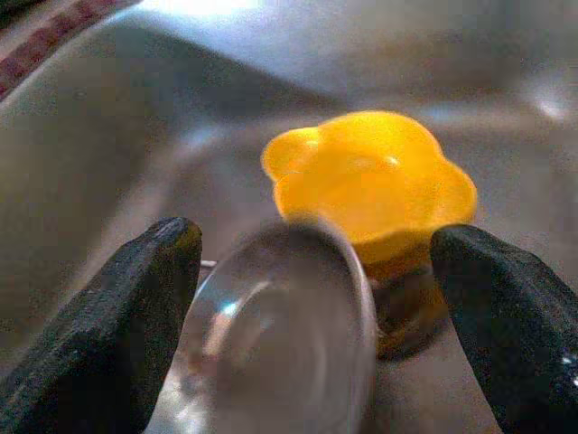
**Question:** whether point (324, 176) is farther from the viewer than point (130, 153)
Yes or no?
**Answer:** No.

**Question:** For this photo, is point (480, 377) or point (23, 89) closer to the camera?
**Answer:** Point (480, 377).

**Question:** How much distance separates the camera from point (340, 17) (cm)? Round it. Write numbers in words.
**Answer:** Twenty-four centimetres.

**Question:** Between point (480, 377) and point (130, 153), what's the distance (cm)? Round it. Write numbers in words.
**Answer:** Thirty-four centimetres.

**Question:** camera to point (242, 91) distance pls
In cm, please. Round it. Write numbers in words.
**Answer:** Thirty-two centimetres.

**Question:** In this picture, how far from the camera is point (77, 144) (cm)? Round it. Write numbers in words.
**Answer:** Thirty centimetres.

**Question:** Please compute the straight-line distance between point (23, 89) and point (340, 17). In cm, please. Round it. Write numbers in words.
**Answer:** Twenty-four centimetres.

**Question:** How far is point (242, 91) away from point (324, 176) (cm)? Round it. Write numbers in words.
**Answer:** Twelve centimetres.

